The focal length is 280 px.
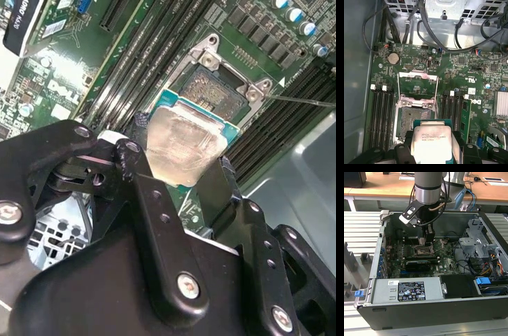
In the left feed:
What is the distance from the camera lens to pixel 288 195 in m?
0.235

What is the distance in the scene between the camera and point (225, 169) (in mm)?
145

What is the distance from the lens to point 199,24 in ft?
0.634

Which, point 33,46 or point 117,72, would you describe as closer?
point 33,46

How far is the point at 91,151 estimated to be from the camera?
0.345ft

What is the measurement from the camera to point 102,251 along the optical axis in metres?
0.067

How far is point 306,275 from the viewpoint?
9.8 cm

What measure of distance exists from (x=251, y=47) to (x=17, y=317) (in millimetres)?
213

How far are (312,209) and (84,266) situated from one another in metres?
0.195

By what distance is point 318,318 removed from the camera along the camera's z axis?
8.9cm

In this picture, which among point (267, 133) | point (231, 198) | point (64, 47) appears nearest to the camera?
point (231, 198)

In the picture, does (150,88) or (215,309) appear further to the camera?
(150,88)

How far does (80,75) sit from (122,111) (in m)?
0.043

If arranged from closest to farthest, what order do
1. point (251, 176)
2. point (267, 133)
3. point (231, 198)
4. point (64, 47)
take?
point (231, 198)
point (64, 47)
point (267, 133)
point (251, 176)

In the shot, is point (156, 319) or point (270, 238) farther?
point (270, 238)

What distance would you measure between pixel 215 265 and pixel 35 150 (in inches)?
2.52

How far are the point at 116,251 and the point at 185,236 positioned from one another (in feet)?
0.064

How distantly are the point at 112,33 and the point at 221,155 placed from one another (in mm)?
119

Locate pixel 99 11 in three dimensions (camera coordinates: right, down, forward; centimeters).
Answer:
(-4.7, -10.8, 18.8)

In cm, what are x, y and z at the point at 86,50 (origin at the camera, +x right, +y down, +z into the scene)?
(-5.9, -8.7, 20.1)

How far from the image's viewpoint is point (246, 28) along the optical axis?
19.3 cm

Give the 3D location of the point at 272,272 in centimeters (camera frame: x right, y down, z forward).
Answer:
(3.1, 3.1, 8.2)

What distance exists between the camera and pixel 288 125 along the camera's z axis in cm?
24.0
